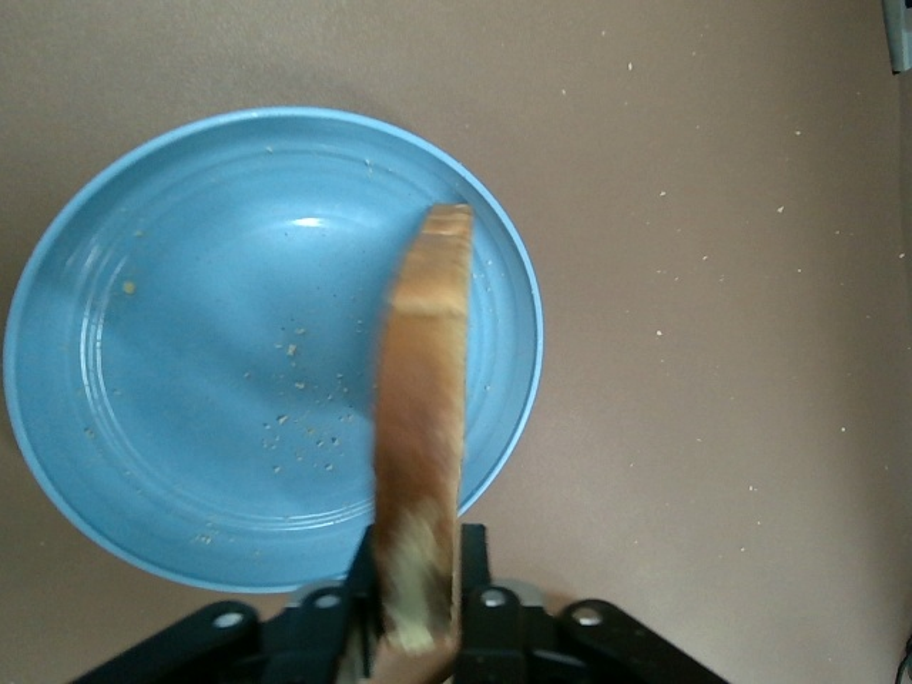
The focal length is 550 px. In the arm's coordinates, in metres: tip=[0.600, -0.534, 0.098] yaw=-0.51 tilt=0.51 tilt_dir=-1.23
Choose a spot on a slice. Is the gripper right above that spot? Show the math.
Slice: at (423, 428)
Where the gripper would land: (352, 409)
Error right in the image ≈ -0.007 m (measured parallel to the ground, though from here the point appears right of the landing spot)
Error up in the image ≈ 0.061 m (measured parallel to the ground, though from here the point appears below the landing spot)
Image right, in the arm's axes = (cos(yaw), sin(yaw)) = (cos(-0.51), sin(-0.51)) = (0.873, -0.488)
Image up, in the arm's axes = (-sin(yaw), cos(yaw)) = (0.488, 0.873)
Move = error right × image right + error up × image up = -0.007 × (0.873, -0.488) + 0.061 × (0.488, 0.873) = (0.024, 0.057) m
New position = tip + move = (0.600, -0.534) + (0.024, 0.057) = (0.624, -0.477) m
Distance to move = √(0.024² + 0.057²) = 0.062 m
Lined up (within 0.02 m)? 0.062 ≥ 0.02, so no
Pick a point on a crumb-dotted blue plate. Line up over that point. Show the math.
Crumb-dotted blue plate: at (171, 328)
Where the gripper would land: (352, 409)
Error right in the image ≈ -0.063 m
Error up in the image ≈ 0.049 m
Image right, in the arm's axes = (cos(yaw), sin(yaw)) = (cos(-0.51), sin(-0.51)) = (0.873, -0.488)
Image up, in the arm's axes = (-sin(yaw), cos(yaw)) = (0.488, 0.873)
Move = error right × image right + error up × image up = -0.063 × (0.873, -0.488) + 0.049 × (0.488, 0.873) = (-0.031, 0.074) m
New position = tip + move = (0.600, -0.534) + (-0.031, 0.074) = (0.569, -0.460) m
Distance to move = √((-0.031)² + 0.074²) = 0.080 m
Lined up before moving (within 0.02 m)? 0.080 ≥ 0.02, so no
